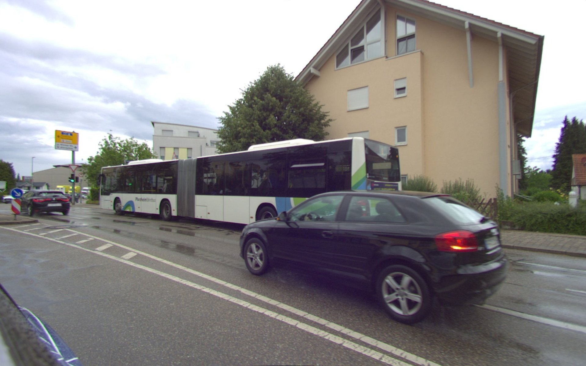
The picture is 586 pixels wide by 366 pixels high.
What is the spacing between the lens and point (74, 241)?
8.31m

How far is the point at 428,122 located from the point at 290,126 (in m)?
7.88

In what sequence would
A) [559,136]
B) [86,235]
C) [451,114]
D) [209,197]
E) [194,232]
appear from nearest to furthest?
[86,235], [209,197], [194,232], [451,114], [559,136]

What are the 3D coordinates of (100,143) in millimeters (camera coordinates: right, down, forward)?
(-18356, -3648, 29774)

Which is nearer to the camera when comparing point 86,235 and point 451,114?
point 86,235

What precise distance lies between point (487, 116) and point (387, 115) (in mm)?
5039

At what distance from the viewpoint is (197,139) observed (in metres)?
49.4

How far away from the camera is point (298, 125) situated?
17.8 m

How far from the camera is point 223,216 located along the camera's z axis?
11071 millimetres

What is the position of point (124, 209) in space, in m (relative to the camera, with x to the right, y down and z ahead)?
(-8.92, 1.45, 16.62)

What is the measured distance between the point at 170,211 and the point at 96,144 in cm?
2166

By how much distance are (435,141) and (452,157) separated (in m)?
1.24

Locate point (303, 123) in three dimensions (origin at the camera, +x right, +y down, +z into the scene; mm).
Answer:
(887, -3307, 17787)

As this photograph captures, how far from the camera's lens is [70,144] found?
1172 inches

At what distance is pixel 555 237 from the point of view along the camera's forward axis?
8.54 ft

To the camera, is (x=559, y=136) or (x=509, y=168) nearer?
(x=509, y=168)

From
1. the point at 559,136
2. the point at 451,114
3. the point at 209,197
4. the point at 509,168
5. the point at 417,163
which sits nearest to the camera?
the point at 417,163

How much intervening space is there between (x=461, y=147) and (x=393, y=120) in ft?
12.6

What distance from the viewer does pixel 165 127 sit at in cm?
5002

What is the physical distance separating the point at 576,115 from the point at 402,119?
59909mm

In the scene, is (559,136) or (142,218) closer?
(142,218)

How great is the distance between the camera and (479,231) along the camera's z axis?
13.4 ft

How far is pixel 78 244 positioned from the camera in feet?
26.3
